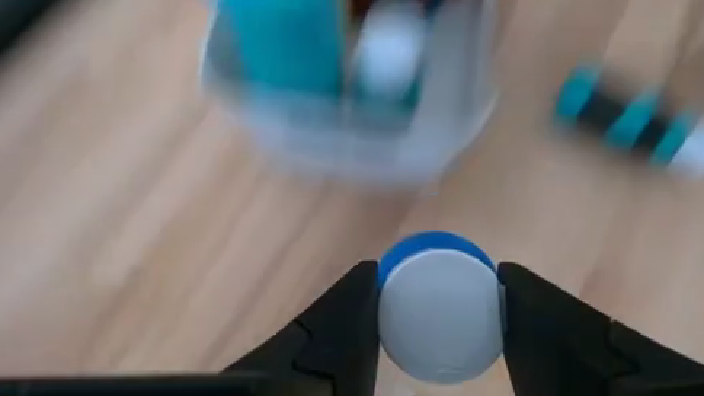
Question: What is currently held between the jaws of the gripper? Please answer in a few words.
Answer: A round white and blue object

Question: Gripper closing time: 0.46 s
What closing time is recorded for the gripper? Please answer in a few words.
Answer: 0.46 s

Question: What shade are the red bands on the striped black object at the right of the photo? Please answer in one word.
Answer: Teal

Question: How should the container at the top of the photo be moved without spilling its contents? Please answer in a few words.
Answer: Keep it upright and move slowly

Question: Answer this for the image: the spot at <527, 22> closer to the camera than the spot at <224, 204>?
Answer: No

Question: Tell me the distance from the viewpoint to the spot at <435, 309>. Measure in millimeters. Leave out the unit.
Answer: 92

